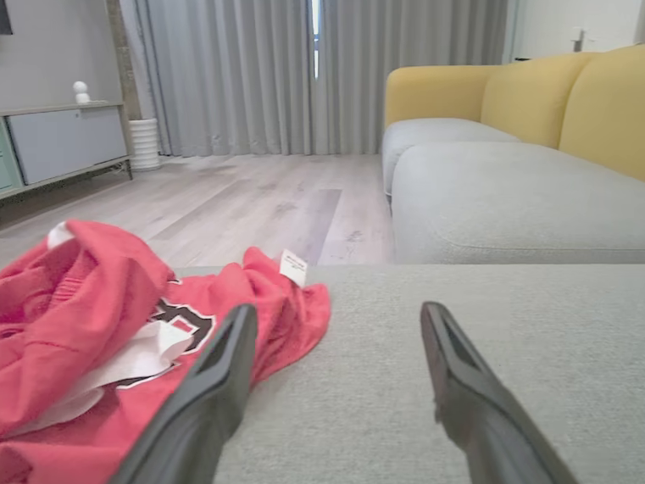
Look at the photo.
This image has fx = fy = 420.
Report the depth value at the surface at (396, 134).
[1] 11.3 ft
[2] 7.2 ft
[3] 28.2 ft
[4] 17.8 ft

[2]

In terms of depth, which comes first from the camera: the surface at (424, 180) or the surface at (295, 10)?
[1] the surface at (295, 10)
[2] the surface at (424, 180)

[2]

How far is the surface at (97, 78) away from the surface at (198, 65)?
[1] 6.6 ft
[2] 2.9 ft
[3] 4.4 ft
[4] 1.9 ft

[2]

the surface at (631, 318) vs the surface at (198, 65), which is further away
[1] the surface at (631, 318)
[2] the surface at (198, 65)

[2]

